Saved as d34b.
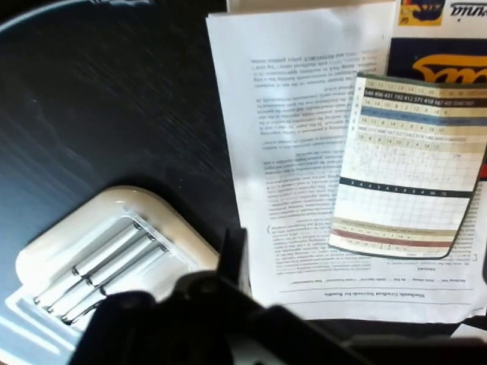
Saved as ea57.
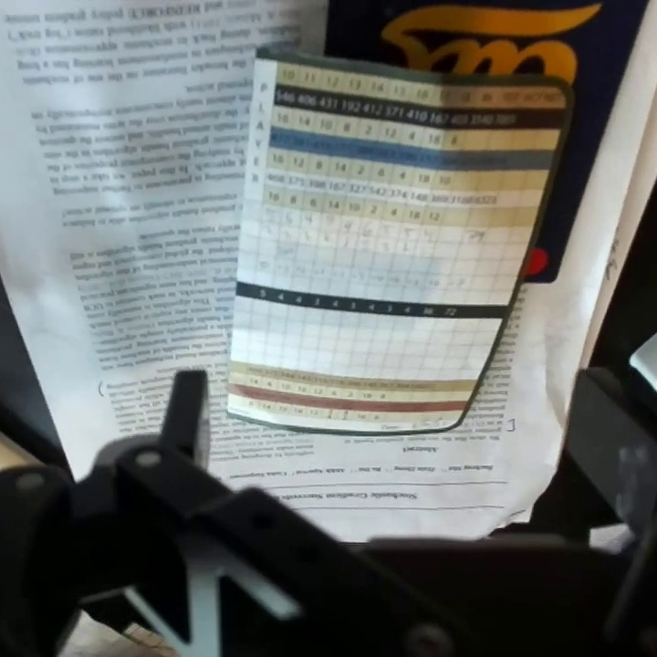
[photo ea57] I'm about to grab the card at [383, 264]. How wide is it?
0.098 m
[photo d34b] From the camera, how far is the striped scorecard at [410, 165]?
0.319 m
